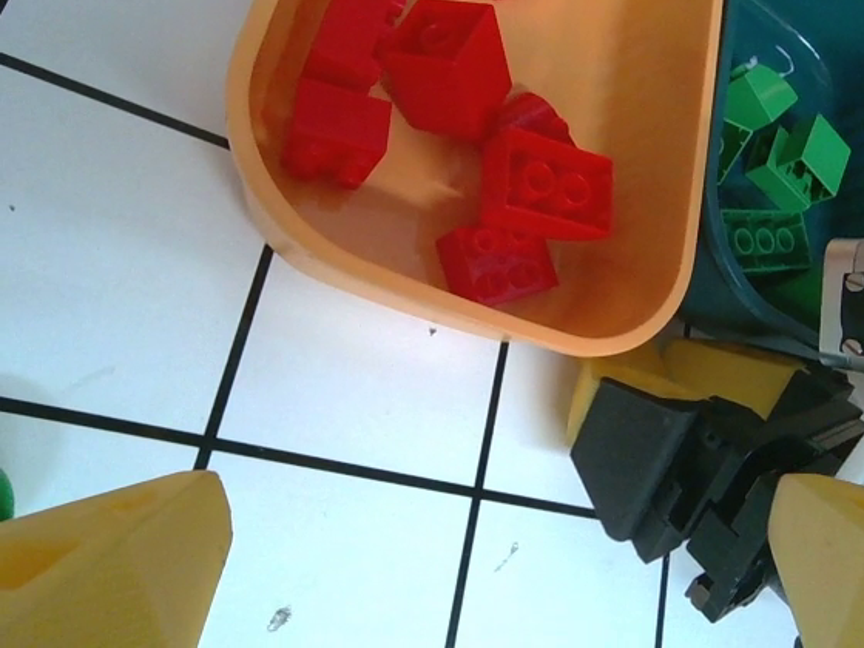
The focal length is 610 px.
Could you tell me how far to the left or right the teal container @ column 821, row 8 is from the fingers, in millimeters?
Right: 186 mm
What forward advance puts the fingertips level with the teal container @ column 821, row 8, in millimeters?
311 mm
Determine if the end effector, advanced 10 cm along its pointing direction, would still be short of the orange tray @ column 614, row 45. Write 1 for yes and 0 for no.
1
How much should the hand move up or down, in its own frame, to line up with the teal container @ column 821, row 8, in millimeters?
Up: 58 mm
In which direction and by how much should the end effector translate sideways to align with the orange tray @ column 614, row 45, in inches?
Right: 2 in
